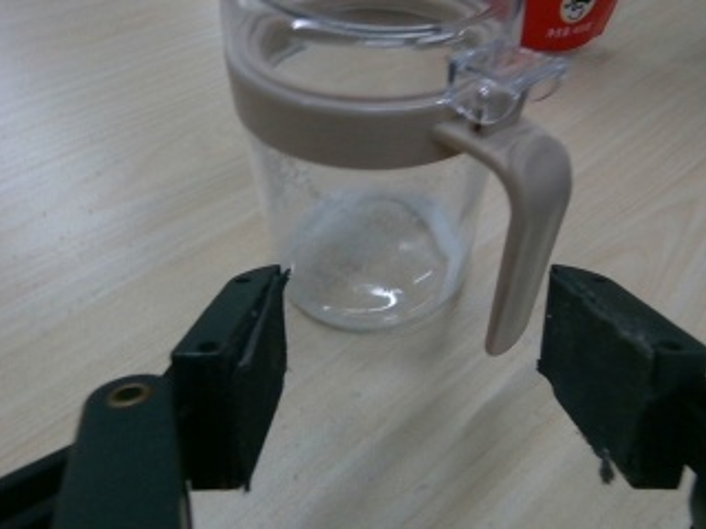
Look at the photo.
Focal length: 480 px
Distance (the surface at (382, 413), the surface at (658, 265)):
13.4 centimeters.
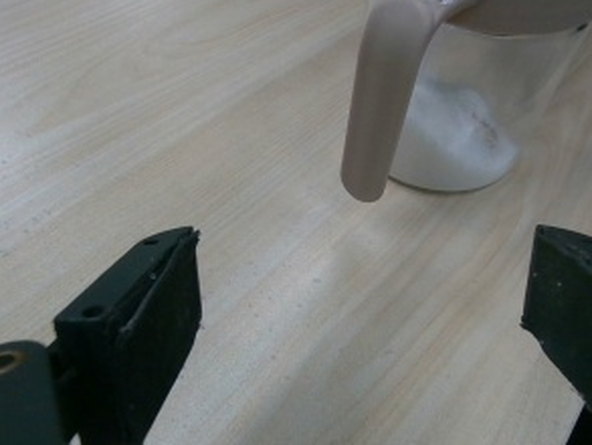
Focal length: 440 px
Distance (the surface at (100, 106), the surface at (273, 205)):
10.6 centimeters.
